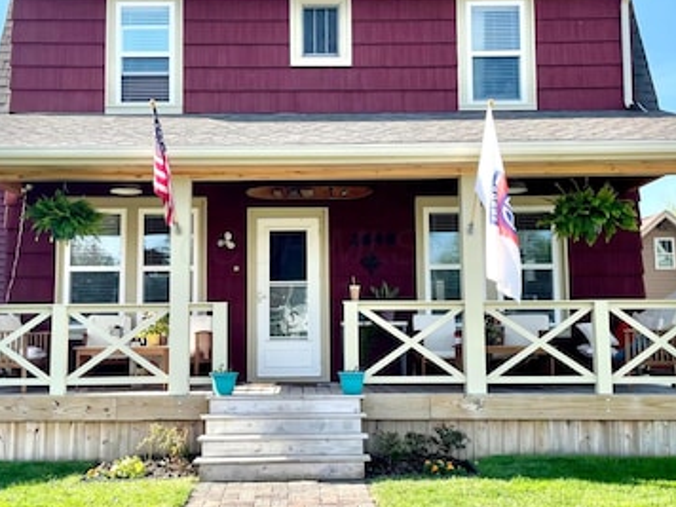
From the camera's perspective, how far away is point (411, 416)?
726 centimetres

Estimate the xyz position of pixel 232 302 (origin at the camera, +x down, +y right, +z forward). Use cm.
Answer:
(63, -136, 942)

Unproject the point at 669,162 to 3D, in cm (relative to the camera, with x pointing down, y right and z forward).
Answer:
(-91, 329, 751)

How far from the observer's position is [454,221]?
386 inches

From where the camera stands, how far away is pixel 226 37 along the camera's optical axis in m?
9.74

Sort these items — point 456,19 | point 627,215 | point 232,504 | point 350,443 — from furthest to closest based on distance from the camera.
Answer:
point 456,19, point 627,215, point 350,443, point 232,504

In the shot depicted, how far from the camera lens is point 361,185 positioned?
9317mm

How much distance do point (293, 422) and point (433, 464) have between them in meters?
1.34

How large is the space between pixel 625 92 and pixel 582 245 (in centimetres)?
215

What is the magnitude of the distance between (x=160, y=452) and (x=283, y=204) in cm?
376

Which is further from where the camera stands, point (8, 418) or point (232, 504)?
point (8, 418)

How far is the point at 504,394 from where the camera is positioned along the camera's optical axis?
7.42m

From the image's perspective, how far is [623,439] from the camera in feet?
24.3

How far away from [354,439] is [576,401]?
7.48 ft

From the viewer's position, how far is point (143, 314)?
26.0 ft

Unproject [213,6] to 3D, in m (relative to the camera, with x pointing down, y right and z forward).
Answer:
(-3.30, -1.67, 9.76)

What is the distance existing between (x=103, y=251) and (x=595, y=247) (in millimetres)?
6374

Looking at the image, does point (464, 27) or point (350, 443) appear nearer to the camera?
point (350, 443)

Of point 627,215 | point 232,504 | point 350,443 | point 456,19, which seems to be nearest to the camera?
point 232,504

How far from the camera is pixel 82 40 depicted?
376 inches

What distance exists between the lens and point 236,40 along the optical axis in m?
9.74

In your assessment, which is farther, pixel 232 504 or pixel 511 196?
pixel 511 196

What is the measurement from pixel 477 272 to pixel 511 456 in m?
1.79
